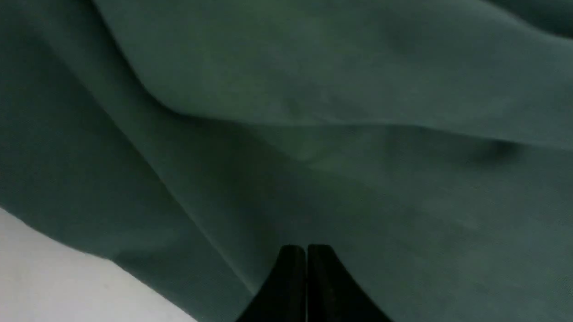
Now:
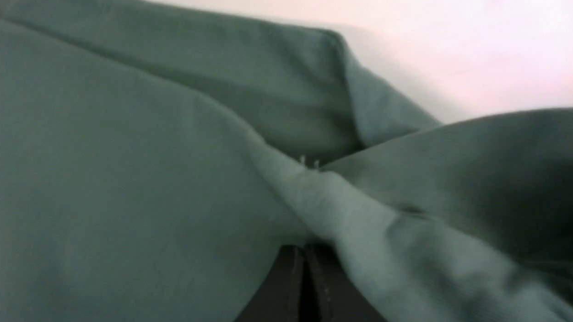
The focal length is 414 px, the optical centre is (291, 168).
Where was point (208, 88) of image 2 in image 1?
out of view
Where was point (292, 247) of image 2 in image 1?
on the gripper
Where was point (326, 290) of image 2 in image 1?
on the gripper
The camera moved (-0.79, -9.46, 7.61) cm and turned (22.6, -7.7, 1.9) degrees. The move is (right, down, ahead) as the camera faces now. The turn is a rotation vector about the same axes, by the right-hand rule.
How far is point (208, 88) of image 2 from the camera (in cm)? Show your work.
Same point in image 1: out of view, so can't triangulate
Depth by eye: about 18.5 cm
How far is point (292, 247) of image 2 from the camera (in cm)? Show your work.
Same point in image 1: it moves with the camera, so can't triangulate
Depth by eye: about 11.1 cm
